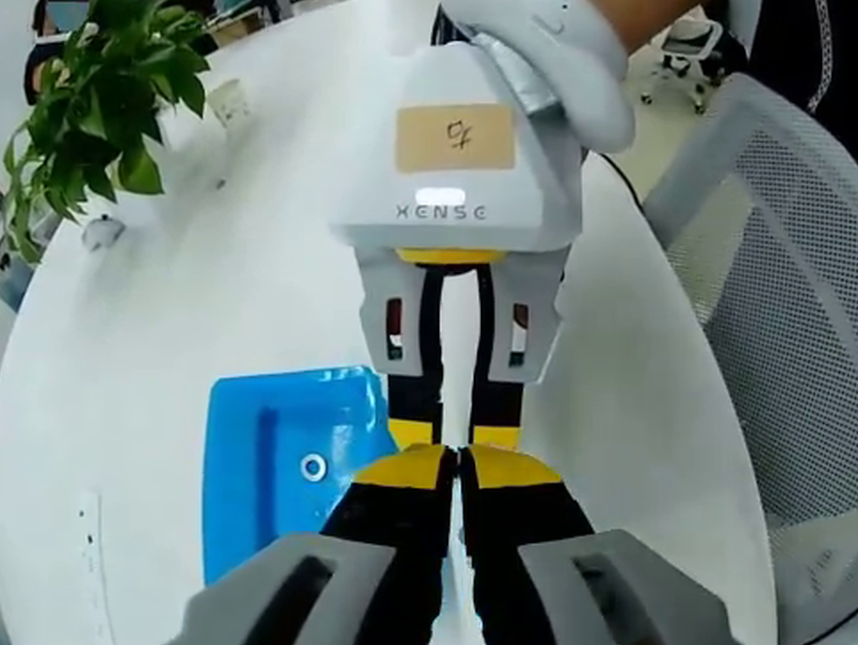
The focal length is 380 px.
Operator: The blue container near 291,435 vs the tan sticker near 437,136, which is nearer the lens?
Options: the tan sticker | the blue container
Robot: the tan sticker
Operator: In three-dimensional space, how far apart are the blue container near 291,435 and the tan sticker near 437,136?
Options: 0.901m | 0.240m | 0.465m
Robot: 0.240m
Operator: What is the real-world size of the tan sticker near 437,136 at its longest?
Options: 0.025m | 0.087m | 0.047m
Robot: 0.025m
